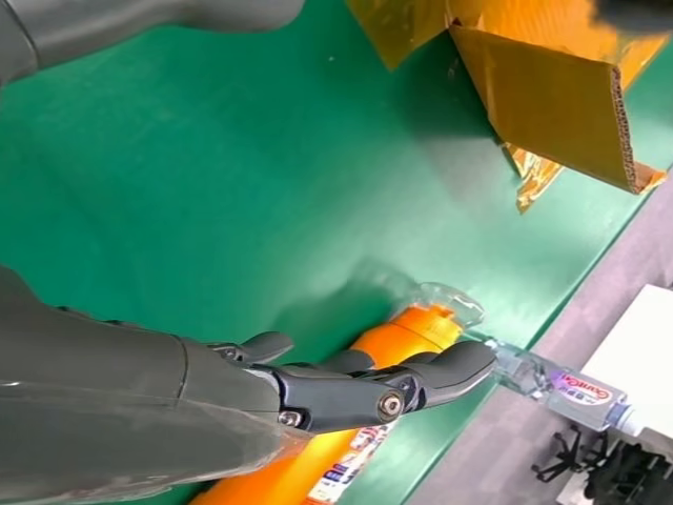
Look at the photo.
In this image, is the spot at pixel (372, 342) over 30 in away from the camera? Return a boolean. false
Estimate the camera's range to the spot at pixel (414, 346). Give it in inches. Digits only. 15.4
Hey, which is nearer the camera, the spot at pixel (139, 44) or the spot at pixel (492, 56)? spot at pixel (139, 44)
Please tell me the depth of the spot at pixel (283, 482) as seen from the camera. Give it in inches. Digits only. 13.0
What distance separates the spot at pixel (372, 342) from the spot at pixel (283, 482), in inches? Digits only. 5.0
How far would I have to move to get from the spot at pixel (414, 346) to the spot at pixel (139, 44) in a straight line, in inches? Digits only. 11.4
